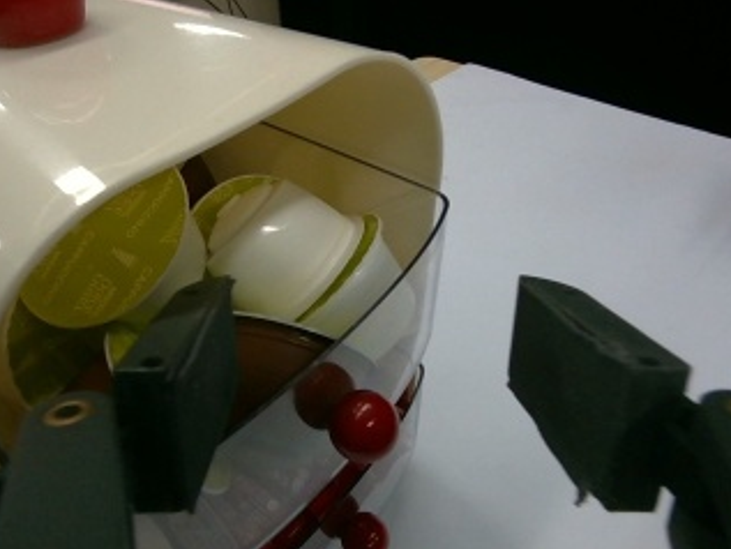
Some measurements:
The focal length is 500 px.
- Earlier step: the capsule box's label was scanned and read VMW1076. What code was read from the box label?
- VMW1076
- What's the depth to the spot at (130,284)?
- 0.125 metres, roughly.
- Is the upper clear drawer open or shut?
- open
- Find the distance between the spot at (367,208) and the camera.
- Around 0.166 metres.
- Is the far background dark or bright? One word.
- dark
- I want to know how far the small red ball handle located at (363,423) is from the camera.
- Estimated at 0.116 metres.
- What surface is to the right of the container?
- a plain white surface
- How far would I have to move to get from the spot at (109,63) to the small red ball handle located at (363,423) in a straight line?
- About 0.096 metres.
